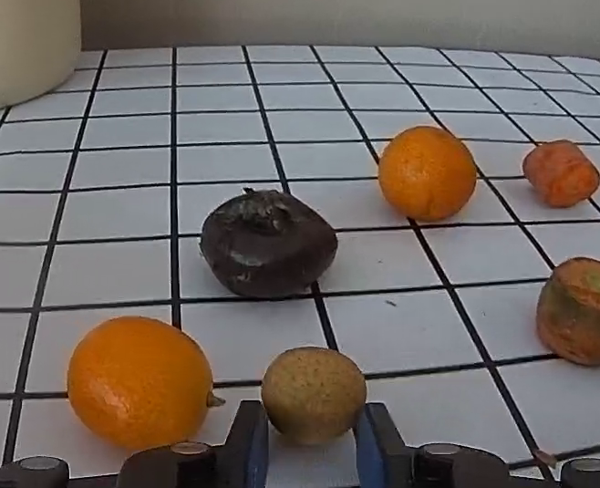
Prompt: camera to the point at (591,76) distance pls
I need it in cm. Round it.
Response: about 47 cm

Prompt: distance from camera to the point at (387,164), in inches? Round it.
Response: about 11 in

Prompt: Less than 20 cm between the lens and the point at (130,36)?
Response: no

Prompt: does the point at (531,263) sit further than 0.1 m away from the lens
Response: yes

